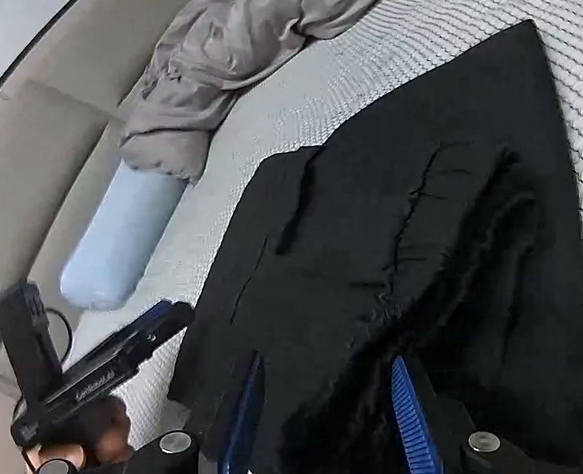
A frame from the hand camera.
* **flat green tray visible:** No.
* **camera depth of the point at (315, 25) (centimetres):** 70.4
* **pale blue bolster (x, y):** (123, 241)
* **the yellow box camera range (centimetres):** Can't see any yellow box.
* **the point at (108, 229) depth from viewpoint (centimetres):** 99.4
